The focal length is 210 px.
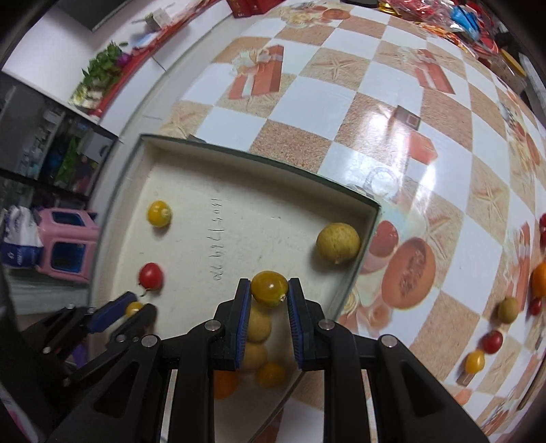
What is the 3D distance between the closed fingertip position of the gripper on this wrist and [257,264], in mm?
24

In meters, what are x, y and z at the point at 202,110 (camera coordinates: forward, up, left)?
(0.185, 0.127, 0.068)

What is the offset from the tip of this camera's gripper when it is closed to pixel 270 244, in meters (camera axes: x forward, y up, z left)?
(0.018, 0.028, -0.001)

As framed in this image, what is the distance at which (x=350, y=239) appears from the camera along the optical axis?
113mm

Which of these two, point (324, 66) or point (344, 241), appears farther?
point (324, 66)

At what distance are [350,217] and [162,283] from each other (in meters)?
0.160

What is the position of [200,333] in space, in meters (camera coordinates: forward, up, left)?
(0.071, -0.038, 0.026)

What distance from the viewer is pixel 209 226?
6.28 inches

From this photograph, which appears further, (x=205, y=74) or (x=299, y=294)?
(x=205, y=74)

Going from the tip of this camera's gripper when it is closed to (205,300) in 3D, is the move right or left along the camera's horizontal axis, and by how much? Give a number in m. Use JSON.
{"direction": "left", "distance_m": 0.050}

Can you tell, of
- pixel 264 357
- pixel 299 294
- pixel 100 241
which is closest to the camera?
pixel 299 294

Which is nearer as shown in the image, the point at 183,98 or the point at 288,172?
the point at 288,172

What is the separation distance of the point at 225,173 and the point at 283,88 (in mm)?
106

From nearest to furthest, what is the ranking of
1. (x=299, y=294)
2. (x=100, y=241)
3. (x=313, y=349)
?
(x=313, y=349)
(x=299, y=294)
(x=100, y=241)

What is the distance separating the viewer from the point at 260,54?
0.594 ft

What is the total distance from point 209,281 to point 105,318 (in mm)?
104

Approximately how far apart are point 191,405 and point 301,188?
134mm

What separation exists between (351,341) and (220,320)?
5.5cm

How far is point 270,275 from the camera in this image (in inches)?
4.68

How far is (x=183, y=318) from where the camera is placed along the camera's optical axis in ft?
0.511

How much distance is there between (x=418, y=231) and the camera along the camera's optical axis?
0.409ft

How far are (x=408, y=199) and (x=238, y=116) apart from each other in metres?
0.164

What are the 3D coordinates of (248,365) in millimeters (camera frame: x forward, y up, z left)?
(121, -89, 13)

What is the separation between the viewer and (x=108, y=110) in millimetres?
823

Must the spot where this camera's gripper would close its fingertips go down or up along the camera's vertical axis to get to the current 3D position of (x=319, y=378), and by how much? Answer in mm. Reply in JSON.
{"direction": "down", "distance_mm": 74}

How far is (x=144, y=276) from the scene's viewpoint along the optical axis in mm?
148

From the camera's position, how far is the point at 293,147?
0.159 metres
